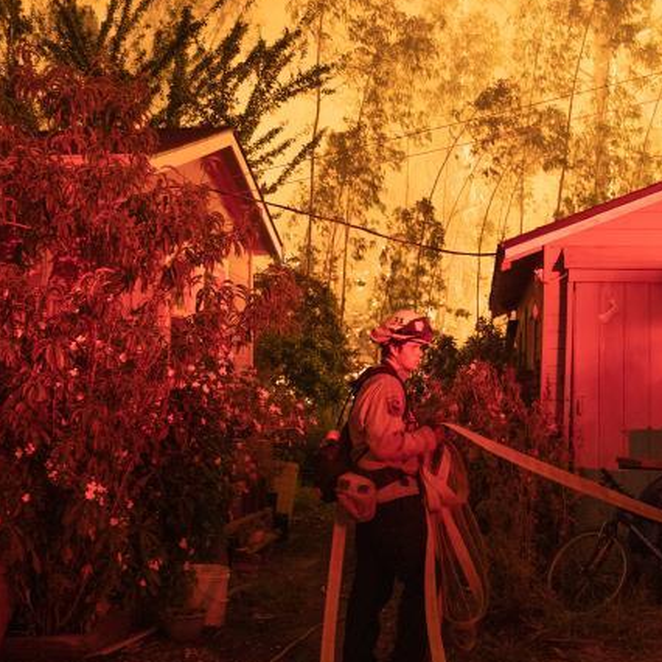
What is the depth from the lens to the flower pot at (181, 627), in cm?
813.7
